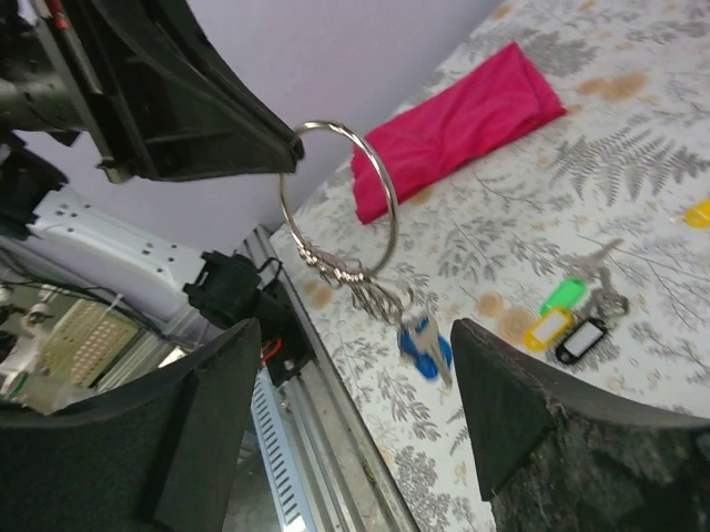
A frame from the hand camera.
1. what's the forward distance to the yellow-tagged key near (556, 321) from the fingertips along the tool axis
(in centimeters) Tell me briefly.
The yellow-tagged key near (556, 321) is 13.0 centimeters ahead.
2. Is the green tag near (572, 287) positioned to the left or right of the gripper in this frame? Tell me briefly.
Confirmed: right.
3. How far forward, along the gripper's axis, is the green tag near (572, 287) from the tips of the jaws in centimeters? Tell me briefly.
About 16.0 centimeters.
4. Which way is the yellow-tagged key near (556, 321) from the gripper, left or right? Tell me briefly.
For the yellow-tagged key near (556, 321), it's right.
